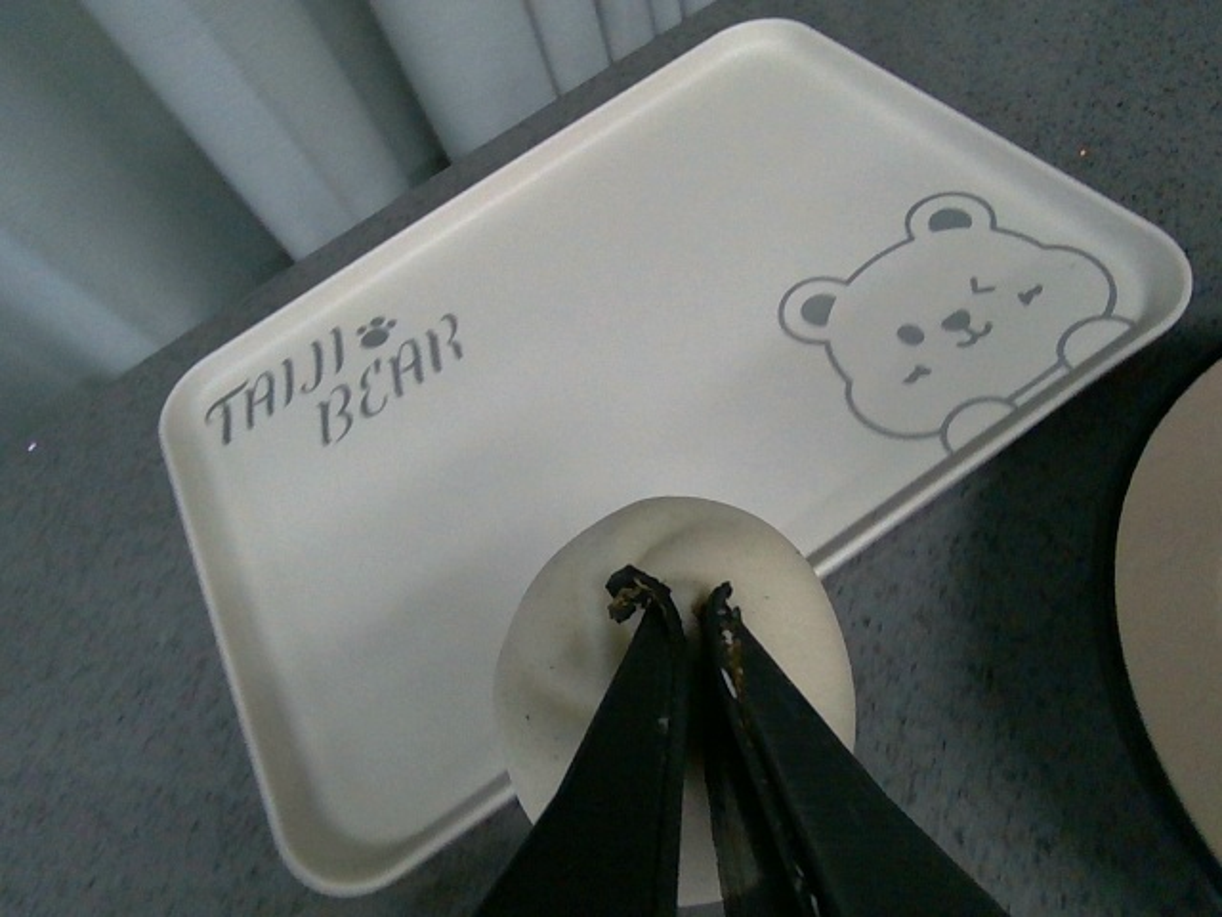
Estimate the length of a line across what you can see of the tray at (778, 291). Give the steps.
Real size ≈ 37.7 cm
Edges: (227, 671), (985, 131)
Size in pixels = sqrt((985 - 227)^2 + (671 - 131)^2) = 931 px
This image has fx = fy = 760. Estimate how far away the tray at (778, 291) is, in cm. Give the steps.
Depth = focal length * real size / size in pixels = 760 * 37.7 / 931 = 30.8 cm
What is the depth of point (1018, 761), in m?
0.215
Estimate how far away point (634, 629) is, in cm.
9.9
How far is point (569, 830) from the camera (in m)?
0.062
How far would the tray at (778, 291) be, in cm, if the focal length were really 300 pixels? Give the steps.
Depth = focal length * real size / size in pixels = 300 * 37.7 / 931 = 12.1 cm
